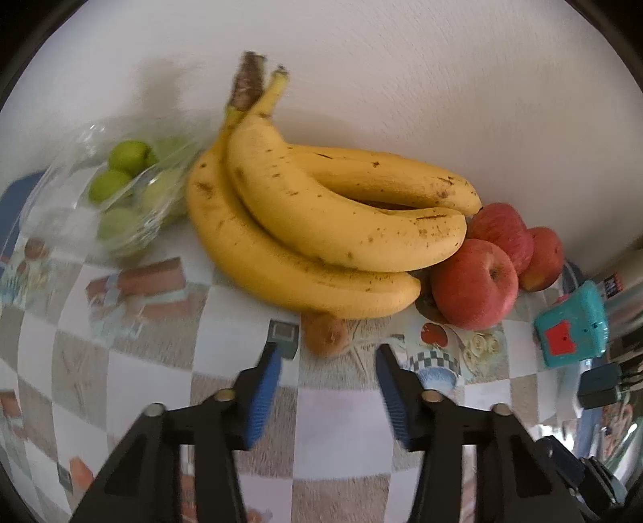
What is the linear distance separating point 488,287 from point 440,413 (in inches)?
4.65

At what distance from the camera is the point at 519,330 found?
20.5 cm

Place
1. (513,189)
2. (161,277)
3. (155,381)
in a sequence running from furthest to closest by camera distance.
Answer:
1. (513,189)
2. (161,277)
3. (155,381)

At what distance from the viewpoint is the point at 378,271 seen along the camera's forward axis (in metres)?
0.137

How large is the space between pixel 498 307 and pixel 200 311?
207 mm

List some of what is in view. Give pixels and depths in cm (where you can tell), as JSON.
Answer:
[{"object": "clear bag", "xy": [120, 193]}, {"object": "small brown fruit", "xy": [325, 334], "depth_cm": 13.9}]

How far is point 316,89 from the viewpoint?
15.4 centimetres

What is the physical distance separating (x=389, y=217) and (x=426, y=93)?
0.133 meters

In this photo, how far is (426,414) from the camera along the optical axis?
6.9 centimetres

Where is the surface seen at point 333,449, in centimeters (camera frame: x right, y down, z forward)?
(0.5, 10.4, 12.9)

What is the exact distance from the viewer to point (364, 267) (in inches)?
5.20

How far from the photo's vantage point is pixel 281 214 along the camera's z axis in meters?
0.118

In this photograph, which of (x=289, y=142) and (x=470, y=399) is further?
(x=289, y=142)

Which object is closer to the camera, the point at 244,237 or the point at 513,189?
the point at 244,237

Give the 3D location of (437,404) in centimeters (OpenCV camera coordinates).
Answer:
(3.7, 4.0, 6.9)

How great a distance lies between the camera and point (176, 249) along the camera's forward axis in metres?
0.162

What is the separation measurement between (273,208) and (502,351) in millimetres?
233

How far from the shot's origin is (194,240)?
168 millimetres
